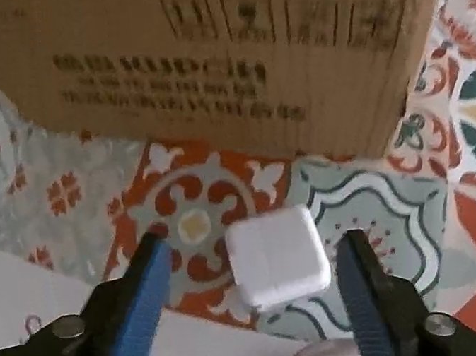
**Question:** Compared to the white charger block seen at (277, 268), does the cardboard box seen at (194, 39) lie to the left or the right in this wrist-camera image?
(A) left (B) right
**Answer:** (A)

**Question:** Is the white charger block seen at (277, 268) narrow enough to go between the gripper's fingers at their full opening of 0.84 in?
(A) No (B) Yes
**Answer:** (A)

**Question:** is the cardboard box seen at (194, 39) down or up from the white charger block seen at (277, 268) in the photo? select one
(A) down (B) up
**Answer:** (B)

